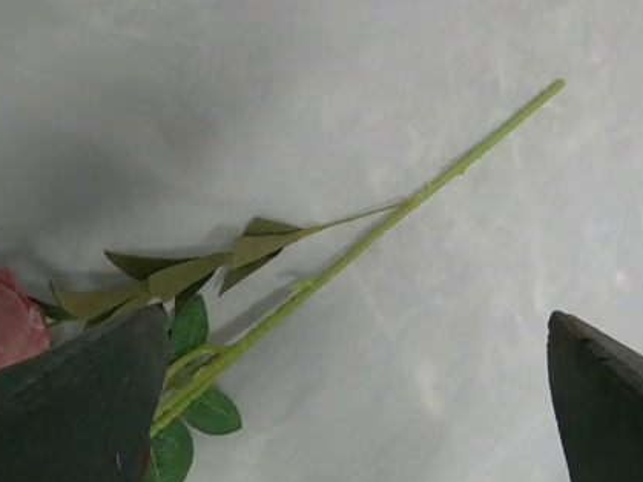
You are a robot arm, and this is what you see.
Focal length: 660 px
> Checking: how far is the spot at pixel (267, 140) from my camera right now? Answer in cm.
31.6
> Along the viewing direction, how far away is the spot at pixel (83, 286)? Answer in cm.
27.7
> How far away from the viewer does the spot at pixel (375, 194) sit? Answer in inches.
13.6
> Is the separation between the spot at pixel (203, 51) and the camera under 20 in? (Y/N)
Y.
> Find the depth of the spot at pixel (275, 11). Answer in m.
0.318
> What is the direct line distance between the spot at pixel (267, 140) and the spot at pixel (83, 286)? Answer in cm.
10.4
